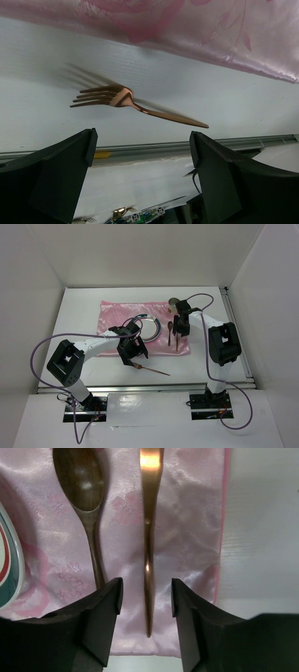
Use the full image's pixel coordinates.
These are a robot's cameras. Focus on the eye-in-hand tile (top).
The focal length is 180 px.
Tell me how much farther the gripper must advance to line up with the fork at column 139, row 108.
0.047m
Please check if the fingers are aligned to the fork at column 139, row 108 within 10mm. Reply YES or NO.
NO
